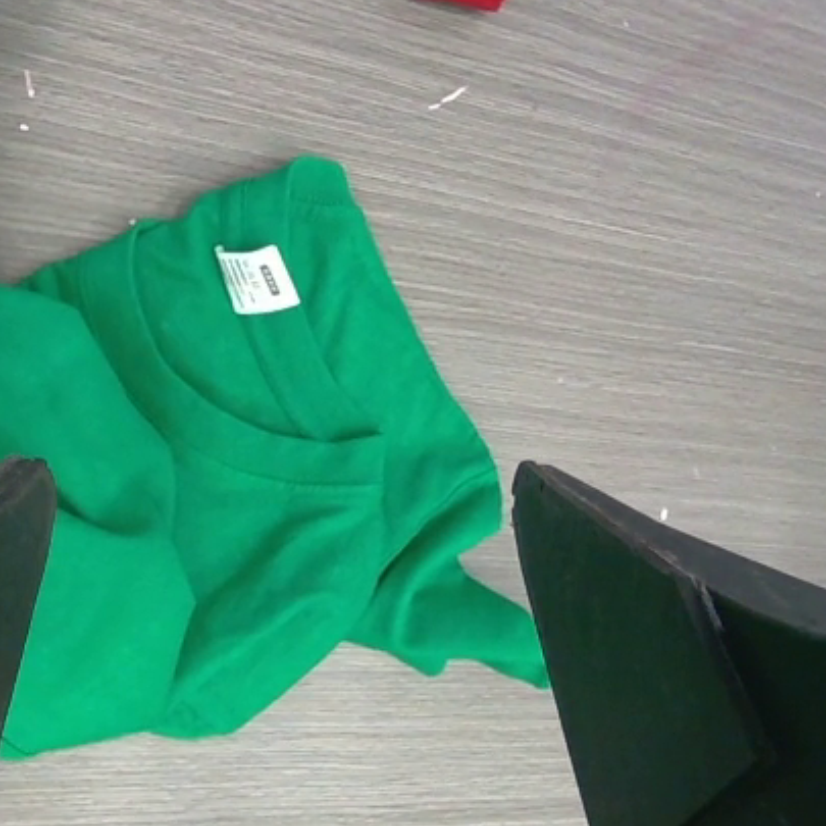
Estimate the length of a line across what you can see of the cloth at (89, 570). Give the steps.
True size ≈ 17.5 cm
Edges: (68, 262), (101, 738)
Apparent size = √((101 − 68)² + (738 − 262)²) = 477 px
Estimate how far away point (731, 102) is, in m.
0.427
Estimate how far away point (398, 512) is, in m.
0.348
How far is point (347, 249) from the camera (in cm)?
35.1
